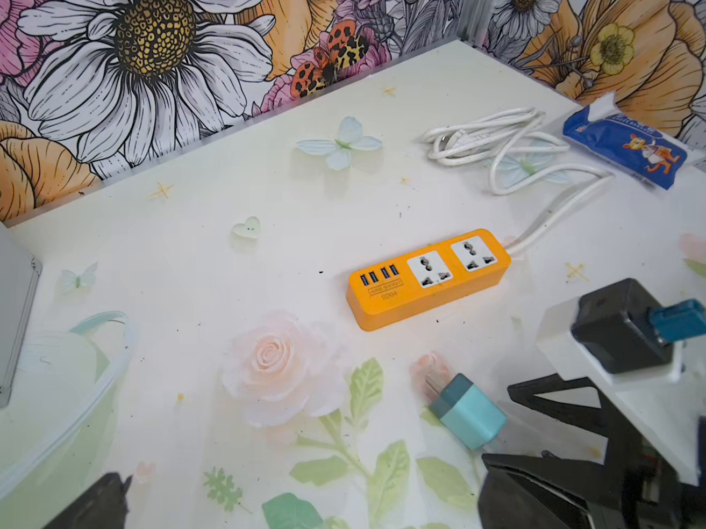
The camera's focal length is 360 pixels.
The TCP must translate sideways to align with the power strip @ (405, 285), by 0.094 meters right.
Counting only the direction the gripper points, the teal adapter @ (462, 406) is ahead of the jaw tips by 0.145 meters.
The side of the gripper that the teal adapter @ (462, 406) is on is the right.
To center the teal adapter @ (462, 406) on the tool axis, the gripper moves 0.118 meters right and 0.110 meters down.
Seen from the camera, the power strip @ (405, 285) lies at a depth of 0.348 meters.
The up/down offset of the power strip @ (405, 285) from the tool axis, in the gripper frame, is 0.065 meters down.
